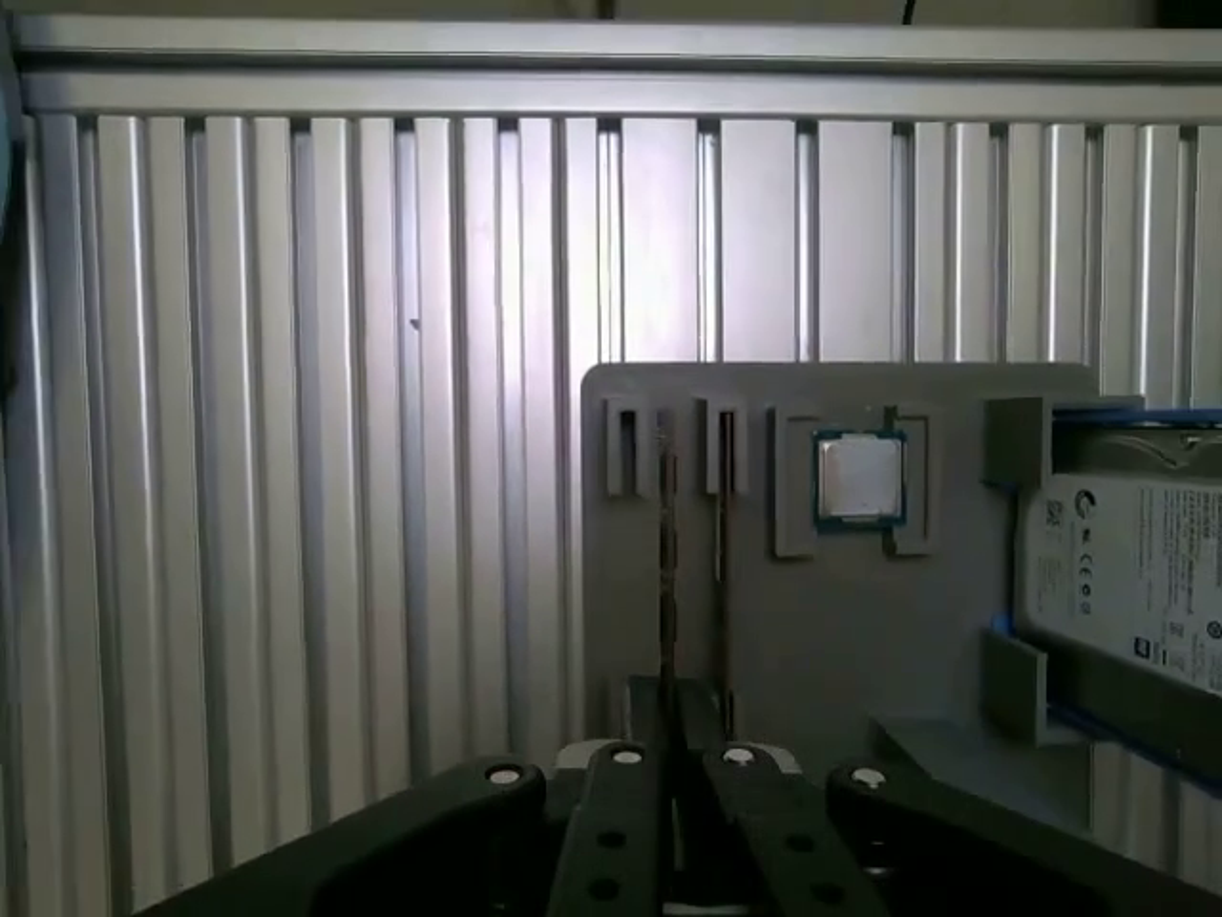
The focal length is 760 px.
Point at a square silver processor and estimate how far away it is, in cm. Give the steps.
Pixel: (860, 463)
Edges: (860, 434), (860, 520)
Apparent span = 520 - 434 = 86 px
Actual span ≈ 3.2 cm
Depth = focal length * actual span / apparent span = 760 * 3.2 / 86 = 28.3 cm
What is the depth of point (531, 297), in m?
0.294
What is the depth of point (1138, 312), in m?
0.306
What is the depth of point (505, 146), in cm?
29.3
